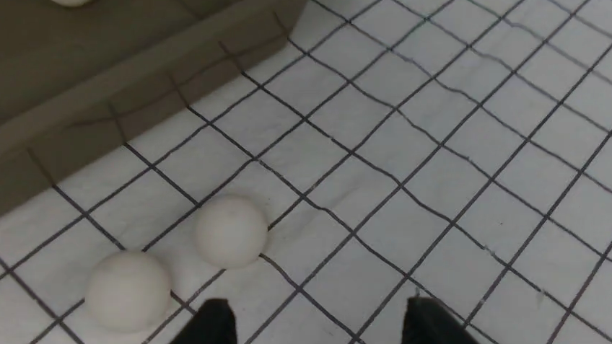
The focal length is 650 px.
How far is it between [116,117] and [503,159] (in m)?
0.25

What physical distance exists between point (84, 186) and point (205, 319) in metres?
0.29

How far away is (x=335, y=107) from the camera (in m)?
0.44

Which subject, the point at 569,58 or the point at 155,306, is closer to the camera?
the point at 155,306

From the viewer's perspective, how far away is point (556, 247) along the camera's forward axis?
395 millimetres

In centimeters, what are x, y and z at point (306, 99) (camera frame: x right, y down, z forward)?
(0.0, -4.9, 43.9)

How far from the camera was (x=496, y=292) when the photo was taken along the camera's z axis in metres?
0.37

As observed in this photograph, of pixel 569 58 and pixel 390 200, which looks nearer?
pixel 390 200

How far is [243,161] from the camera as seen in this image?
40.1 cm

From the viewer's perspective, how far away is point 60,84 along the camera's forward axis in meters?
0.41

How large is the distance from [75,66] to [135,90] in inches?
4.35

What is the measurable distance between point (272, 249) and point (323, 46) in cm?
17.3

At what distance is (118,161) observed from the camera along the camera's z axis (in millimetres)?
390

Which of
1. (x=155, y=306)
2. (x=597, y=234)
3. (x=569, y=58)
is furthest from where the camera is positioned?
(x=569, y=58)

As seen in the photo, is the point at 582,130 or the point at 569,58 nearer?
the point at 582,130

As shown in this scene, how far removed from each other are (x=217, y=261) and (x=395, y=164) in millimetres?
137

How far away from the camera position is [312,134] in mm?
422

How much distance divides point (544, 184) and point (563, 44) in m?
0.14

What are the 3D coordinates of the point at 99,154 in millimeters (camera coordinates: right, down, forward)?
(-120, -10, 382)

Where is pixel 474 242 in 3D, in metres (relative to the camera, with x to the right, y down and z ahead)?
(0.101, 0.042, 0.389)

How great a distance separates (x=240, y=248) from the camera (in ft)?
1.12

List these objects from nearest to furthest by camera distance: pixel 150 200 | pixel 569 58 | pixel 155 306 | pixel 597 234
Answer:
pixel 155 306
pixel 150 200
pixel 597 234
pixel 569 58

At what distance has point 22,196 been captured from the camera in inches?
13.89
